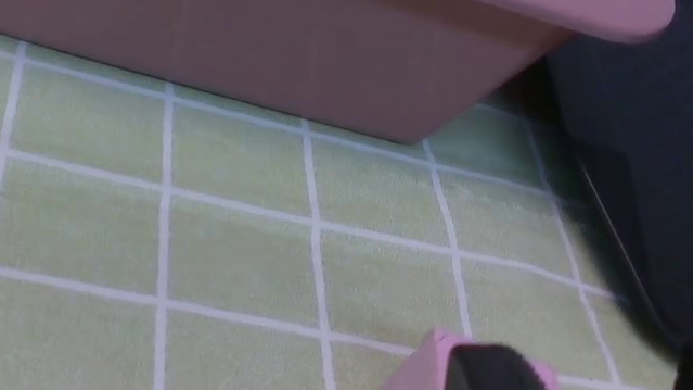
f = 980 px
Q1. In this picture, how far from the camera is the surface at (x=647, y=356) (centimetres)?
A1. Around 33 cm

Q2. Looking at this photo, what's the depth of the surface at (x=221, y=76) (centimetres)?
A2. Around 30 cm

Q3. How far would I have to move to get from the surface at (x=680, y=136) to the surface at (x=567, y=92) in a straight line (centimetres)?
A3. Around 5 cm

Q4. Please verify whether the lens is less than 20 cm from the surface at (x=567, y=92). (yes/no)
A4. No

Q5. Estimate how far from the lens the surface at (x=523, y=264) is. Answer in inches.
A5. Around 13 in

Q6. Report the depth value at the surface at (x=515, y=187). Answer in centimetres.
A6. Around 36 cm

